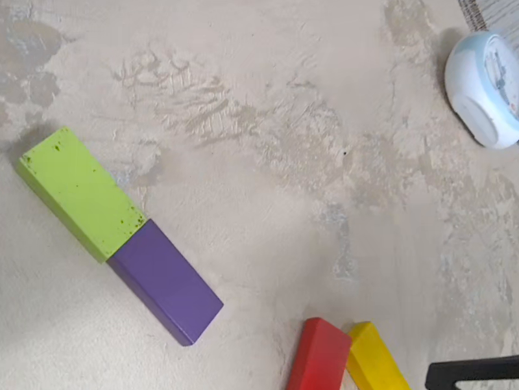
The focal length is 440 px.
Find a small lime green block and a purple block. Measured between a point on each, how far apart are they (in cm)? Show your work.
Small lime green block: pixel (67, 177), depth ≈ 21.3 cm
Purple block: pixel (161, 277), depth ≈ 22.7 cm
Offset across the image ≈ 6.3 cm
Depth offset = 22.7 − 21.3 = 1.4 cm
Total distance = √(offset across the image² + depth offset²) = √(6.3² + 1.4²) = 6.5 cm
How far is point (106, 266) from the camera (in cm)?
22.9
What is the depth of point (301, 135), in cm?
32.5
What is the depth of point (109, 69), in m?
0.255
